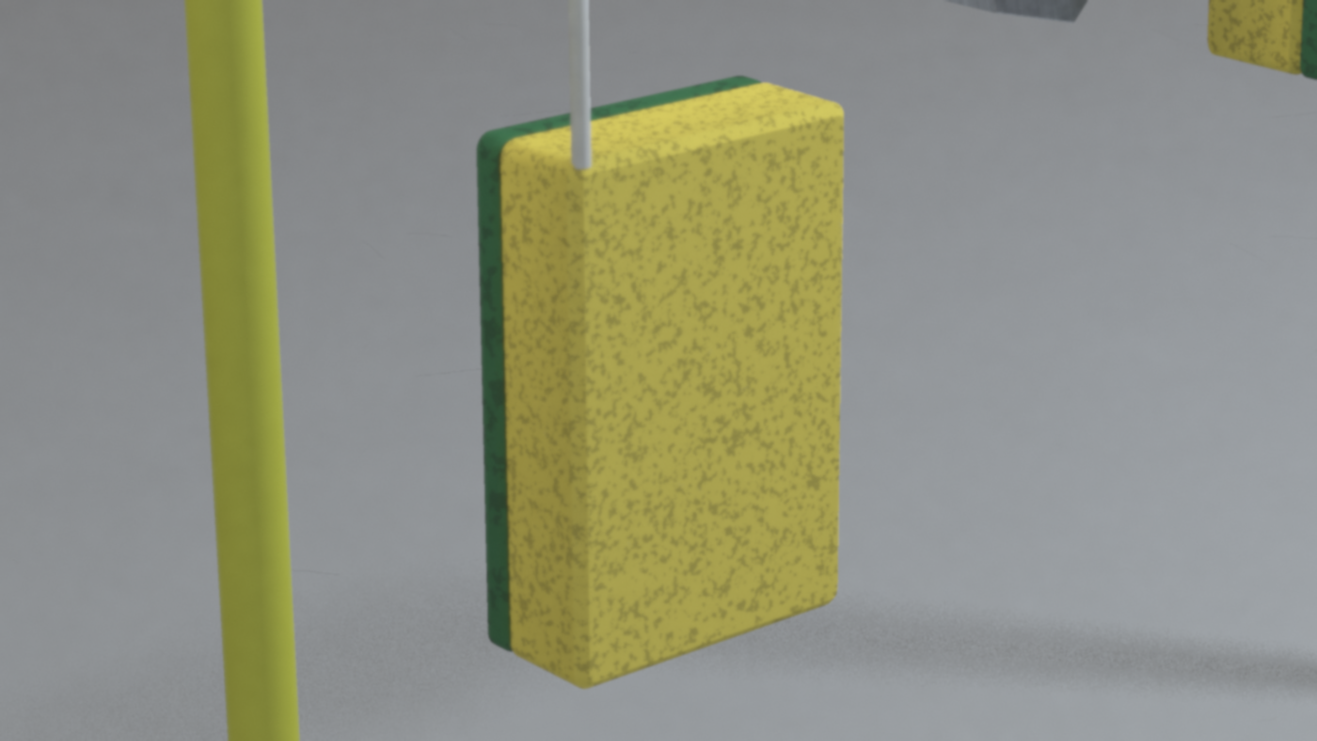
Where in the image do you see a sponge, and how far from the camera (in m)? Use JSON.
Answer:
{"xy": [660, 374], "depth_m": 0.603}

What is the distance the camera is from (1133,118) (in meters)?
1.53

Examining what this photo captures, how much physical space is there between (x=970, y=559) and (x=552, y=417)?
0.48 metres

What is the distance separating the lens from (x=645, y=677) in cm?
98.3

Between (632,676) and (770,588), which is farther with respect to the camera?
(632,676)

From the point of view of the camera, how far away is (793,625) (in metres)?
1.02

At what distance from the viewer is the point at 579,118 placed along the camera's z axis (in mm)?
577

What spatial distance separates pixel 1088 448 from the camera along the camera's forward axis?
1150mm

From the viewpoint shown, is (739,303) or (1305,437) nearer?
(739,303)

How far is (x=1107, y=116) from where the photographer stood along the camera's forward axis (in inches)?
60.39

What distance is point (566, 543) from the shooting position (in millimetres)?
604

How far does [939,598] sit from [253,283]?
0.53 metres

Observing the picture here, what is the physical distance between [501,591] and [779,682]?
14.36 inches

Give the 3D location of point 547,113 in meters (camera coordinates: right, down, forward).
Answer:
(-0.050, -0.115, 1.549)

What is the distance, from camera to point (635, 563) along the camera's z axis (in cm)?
61.1

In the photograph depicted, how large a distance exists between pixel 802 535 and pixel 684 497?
32 millimetres

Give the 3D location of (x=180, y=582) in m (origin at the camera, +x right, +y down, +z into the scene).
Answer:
(-0.146, 0.065, 1.051)

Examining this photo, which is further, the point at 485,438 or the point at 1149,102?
the point at 1149,102
